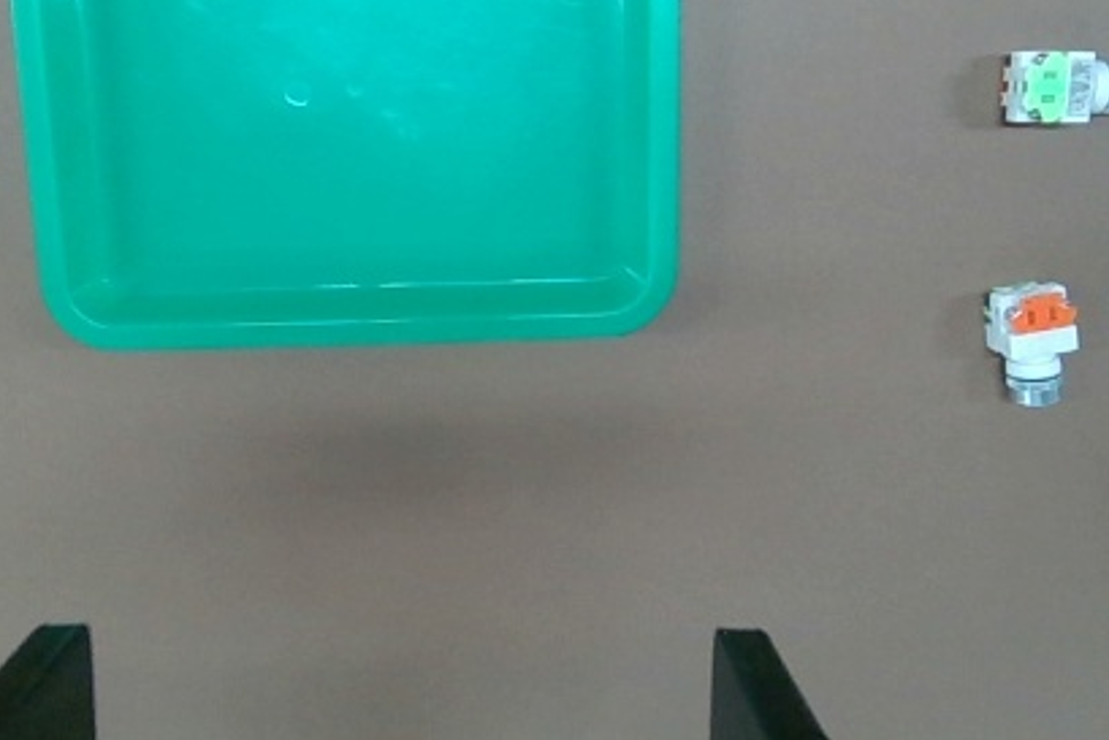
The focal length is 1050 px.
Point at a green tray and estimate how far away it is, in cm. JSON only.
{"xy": [340, 82], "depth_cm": 55.6}
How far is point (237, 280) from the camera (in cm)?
57.9
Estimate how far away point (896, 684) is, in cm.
64.1
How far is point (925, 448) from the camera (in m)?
0.607
